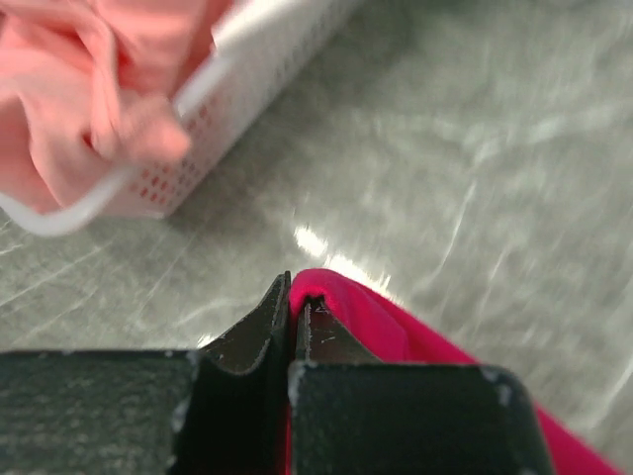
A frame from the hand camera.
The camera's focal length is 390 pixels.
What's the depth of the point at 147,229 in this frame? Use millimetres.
318 millimeters, roughly.

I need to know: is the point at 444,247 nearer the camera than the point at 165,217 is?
Yes.

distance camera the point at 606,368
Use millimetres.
It's roughly 229 millimeters from the lens.

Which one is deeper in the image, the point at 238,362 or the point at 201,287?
Looks like the point at 201,287.

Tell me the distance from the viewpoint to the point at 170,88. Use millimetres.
Looks like 212 millimeters.

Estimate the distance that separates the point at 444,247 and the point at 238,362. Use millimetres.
They're about 221 millimeters apart.

